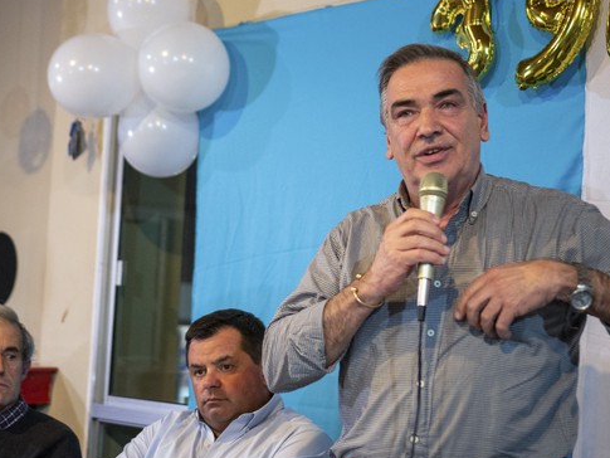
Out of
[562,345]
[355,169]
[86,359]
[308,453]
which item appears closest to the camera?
[562,345]

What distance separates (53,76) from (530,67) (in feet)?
6.49

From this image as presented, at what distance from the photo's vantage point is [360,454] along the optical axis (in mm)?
1748

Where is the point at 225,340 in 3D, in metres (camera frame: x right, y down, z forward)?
(-0.25, 0.35, 2.80)

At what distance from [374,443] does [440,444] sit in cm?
14

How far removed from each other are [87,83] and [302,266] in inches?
45.6

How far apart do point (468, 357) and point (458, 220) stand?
305mm

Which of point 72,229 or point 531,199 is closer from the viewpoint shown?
point 531,199

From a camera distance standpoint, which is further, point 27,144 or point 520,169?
point 27,144

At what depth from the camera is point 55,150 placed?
479 centimetres

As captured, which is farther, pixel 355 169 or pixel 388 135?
pixel 355 169

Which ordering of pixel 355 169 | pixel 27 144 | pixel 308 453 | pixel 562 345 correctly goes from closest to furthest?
pixel 562 345
pixel 308 453
pixel 355 169
pixel 27 144

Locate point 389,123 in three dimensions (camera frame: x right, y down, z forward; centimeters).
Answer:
(18, -22, 190)

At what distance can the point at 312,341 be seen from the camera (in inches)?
68.8

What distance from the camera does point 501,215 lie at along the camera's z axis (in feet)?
5.96

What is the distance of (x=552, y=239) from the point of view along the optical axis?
1753 mm

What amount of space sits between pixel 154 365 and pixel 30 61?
2.32 m

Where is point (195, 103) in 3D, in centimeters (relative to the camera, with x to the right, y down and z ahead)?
(-45, -51, 368)

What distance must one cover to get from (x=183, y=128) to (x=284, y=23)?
24.4 inches

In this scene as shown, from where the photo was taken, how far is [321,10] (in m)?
3.56

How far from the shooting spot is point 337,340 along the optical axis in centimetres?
173

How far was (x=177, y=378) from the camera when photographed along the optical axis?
169 inches

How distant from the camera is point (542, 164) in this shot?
2.88 metres
